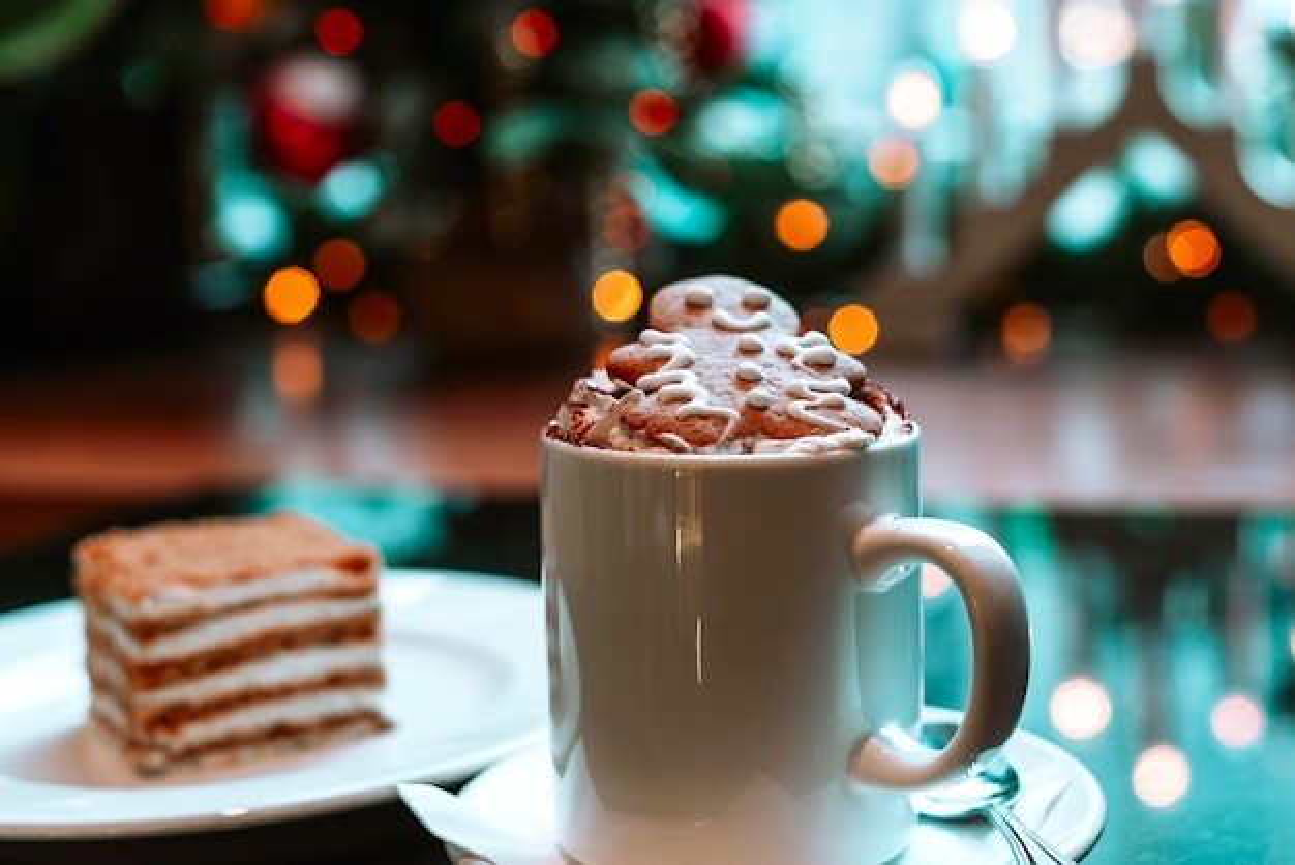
**Question:** In the real world, how long is the mug rim seen at 735,458 (cm)? Tell me briefly.
**Answer:** Around 8.2 centimetres long.

**Question:** Which one is less deep in the scene, the red christmas ornament seen at 309,114 or the mug rim seen at 735,458? Answer in a sentence.
**Answer:** The mug rim is closer to the camera.

**Question:** Tell me if the honey cake slice seen at 230,636 would slide into a 20 centimetres opening without touching the sides. Answer yes or no.
**Answer:** Yes.

